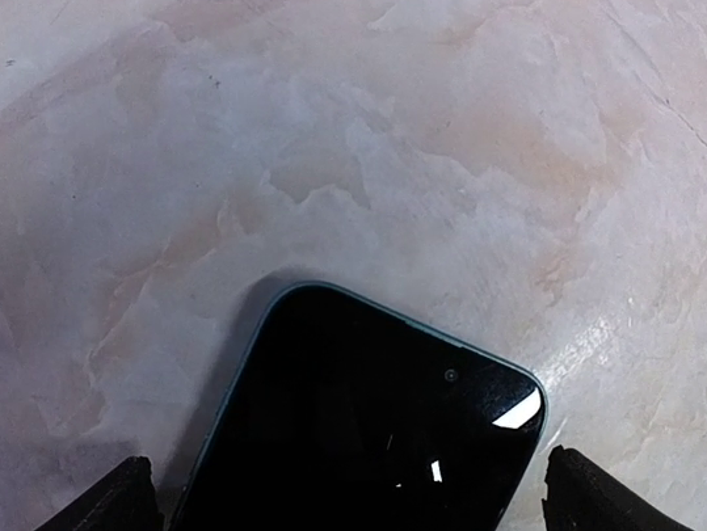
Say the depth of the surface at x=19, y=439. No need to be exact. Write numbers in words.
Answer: nine centimetres
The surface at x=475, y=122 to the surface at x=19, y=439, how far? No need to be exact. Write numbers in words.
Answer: fifteen centimetres
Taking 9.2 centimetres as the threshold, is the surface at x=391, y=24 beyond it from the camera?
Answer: yes
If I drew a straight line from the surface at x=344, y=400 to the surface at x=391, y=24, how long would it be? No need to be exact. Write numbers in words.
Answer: ten centimetres
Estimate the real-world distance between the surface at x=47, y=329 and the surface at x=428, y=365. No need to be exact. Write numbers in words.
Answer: nine centimetres
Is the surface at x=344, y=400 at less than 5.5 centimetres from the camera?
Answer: no
